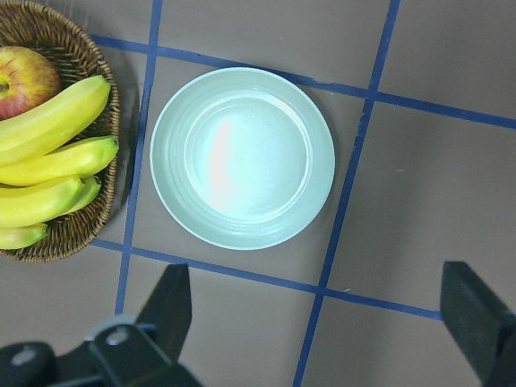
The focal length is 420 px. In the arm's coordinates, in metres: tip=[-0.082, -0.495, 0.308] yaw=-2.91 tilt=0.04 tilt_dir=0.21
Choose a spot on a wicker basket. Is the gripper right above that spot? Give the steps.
Wicker basket: at (23, 23)
Spot straight below the gripper: (312, 150)
Error right in the image ≈ -0.295 m
Error up in the image ≈ 0.135 m
Image right, in the arm's axes = (cos(yaw), sin(yaw)) = (cos(-2.91), sin(-2.91)) = (-0.973, -0.230)
Image up, in the arm's axes = (-sin(yaw), cos(yaw)) = (0.230, -0.973)
Move = error right * image right + error up * image up = -0.295 * (-0.973, -0.230) + 0.135 * (0.230, -0.973) = (0.318, -0.064) m
New position = tip + move = (-0.082, -0.495) + (0.318, -0.064) = (0.236, -0.559) m
Length of the move = sqrt(0.318^2 + (-0.064)^2) = 0.324 m
Lined up (within 0.02 m)? 0.324 >= 0.02, so no
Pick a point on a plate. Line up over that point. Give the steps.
Plate: at (243, 158)
Spot straight below the gripper: (312, 150)
Error right in the image ≈ -0.076 m
Error up in the image ≈ -0.009 m
Image right, in the arm's axes = (cos(yaw), sin(yaw)) = (cos(-2.91), sin(-2.91)) = (-0.973, -0.230)
Image up, in the arm's axes = (-sin(yaw), cos(yaw)) = (0.230, -0.973)
Move = error right * image right + error up * image up = -0.076 * (-0.973, -0.230) + (-0.009) * (0.230, -0.973) = (0.072, 0.026) m
New position = tip + move = (-0.082, -0.495) + (0.072, 0.026) = (-0.010, -0.469) m
Length of the move = sqrt(0.072^2 + 0.026^2) = 0.077 m
Lined up already (within 0.02 m)? 0.077 >= 0.02, so no
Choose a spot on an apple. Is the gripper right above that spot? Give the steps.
Apple: at (25, 80)
Spot straight below the gripper: (312, 150)
Error right in the image ≈ -0.269 m
Error up in the image ≈ 0.078 m
Image right, in the arm's axes = (cos(yaw), sin(yaw)) = (cos(-2.91), sin(-2.91)) = (-0.973, -0.230)
Image up, in the arm's axes = (-sin(yaw), cos(yaw)) = (0.230, -0.973)
Move = error right * image right + error up * image up = -0.269 * (-0.973, -0.230) + 0.078 * (0.230, -0.973) = (0.280, -0.014) m
New position = tip + move = (-0.082, -0.495) + (0.280, -0.014) = (0.198, -0.509) m
Length of the move = sqrt(0.280^2 + (-0.014)^2) = 0.280 m
Lined up (within 0.02 m)? 0.280 >= 0.02, so no
